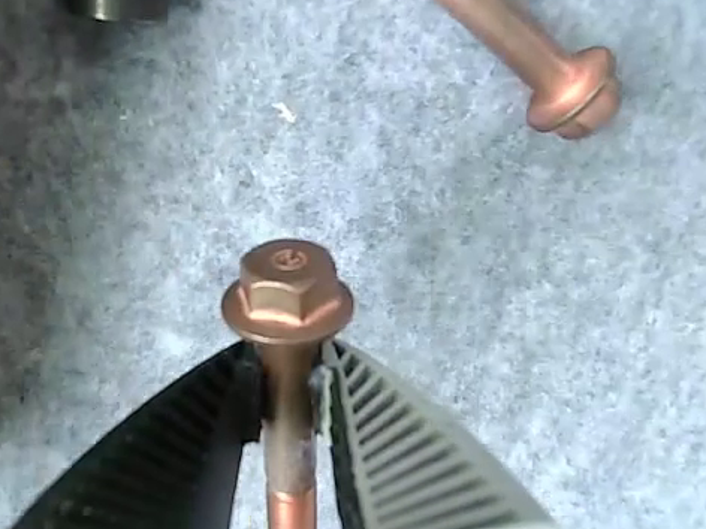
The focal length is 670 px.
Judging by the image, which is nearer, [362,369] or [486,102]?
[362,369]

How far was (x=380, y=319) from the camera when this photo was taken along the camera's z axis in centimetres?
17.2

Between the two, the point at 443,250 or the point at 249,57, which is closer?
the point at 249,57

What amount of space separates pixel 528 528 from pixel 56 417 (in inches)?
5.11

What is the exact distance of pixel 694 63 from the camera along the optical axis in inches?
6.14

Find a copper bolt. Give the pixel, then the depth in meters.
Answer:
(287,305), 0.105 meters

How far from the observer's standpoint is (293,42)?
0.447 ft

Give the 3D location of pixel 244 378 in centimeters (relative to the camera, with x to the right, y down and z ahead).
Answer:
(-1.8, 1.9, 11.4)

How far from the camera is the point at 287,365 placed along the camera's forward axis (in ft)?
0.37

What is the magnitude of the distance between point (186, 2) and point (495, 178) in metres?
0.08

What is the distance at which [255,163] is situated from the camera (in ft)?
0.48

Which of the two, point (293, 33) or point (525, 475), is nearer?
point (293, 33)

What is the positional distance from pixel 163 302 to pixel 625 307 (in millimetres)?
120

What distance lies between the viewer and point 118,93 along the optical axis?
13.4 centimetres

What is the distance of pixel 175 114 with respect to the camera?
13.8cm

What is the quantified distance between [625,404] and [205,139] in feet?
0.47

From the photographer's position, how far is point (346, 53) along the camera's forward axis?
140 millimetres

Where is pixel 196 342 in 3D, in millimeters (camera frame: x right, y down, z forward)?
(-39, 19, 165)
